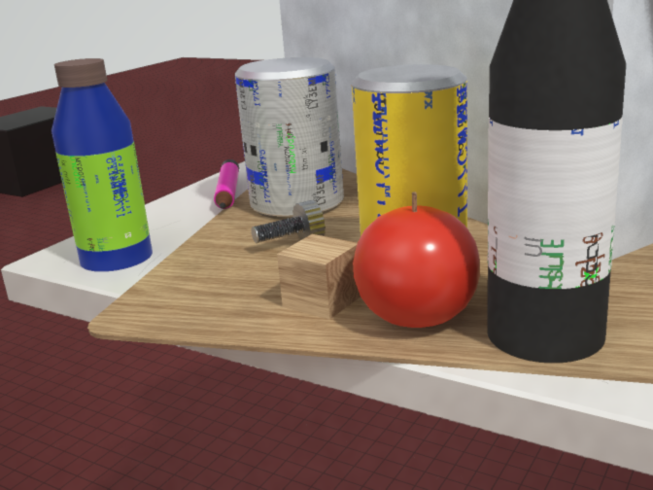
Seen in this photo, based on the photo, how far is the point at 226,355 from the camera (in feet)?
1.473

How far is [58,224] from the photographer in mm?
2791

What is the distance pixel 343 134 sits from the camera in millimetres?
679

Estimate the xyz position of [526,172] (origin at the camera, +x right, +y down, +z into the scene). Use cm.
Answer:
(8.9, -3.2, 33.6)

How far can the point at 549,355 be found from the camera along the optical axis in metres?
0.365

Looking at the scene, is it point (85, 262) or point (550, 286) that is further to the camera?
point (85, 262)

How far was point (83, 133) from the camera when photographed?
48.4 cm

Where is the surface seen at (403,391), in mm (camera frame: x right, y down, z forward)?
(39, 74, 387)

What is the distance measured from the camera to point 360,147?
1.436 feet

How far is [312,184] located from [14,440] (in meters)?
1.262

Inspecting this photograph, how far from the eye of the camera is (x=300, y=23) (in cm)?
69.2

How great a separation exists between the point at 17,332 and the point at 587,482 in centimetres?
145.2

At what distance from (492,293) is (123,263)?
0.855 feet

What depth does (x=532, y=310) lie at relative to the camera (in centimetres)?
35.9

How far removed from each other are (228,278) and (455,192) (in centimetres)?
15.4

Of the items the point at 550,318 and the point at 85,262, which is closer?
the point at 550,318

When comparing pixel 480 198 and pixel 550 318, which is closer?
pixel 550 318
